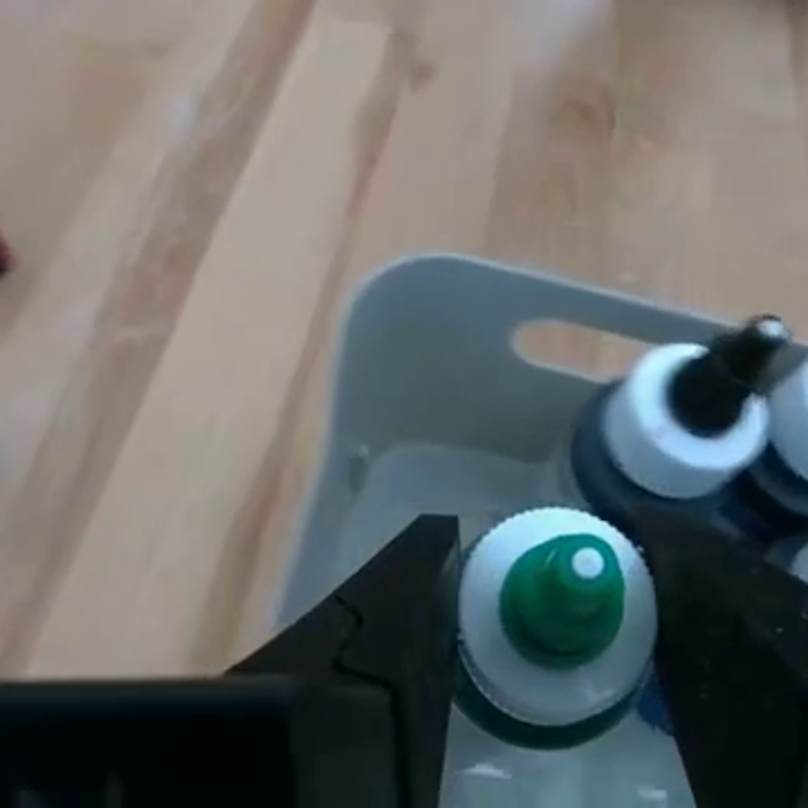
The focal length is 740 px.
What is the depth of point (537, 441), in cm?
21.9
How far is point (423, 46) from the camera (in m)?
0.324
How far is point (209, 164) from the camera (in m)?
0.269
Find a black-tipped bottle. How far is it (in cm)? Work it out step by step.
Position in the image: (672, 429)
Edges: (631, 370), (744, 466)
Apparent size = √((744 − 631)² + (466 − 370)²) = 148 px
Actual size ≈ 2.6 cm
Distance from the camera = focal length × actual size / apparent size = 740 × 2.6 / 148 = 13.0 cm
